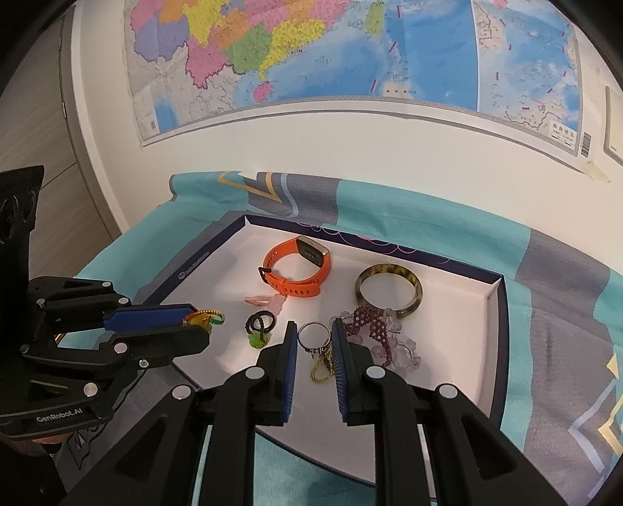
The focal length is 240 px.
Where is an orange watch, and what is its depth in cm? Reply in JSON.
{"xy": [301, 245], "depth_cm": 24.4}
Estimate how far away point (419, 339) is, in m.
0.170
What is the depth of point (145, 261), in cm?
29.4
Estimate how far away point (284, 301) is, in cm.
21.3
